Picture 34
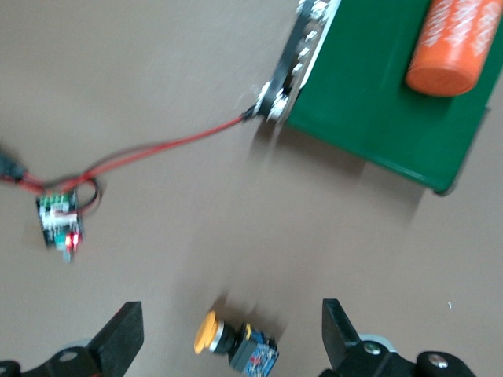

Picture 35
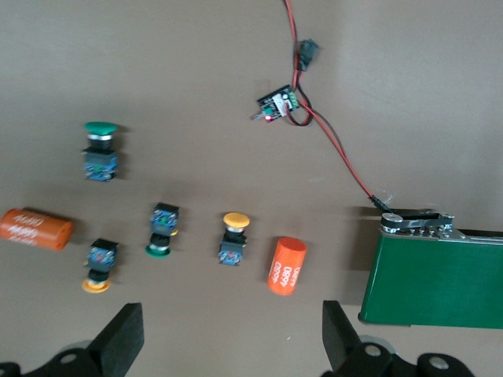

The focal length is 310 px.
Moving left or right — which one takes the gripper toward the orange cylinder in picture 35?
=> Left.
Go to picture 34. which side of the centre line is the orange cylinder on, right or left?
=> Right.
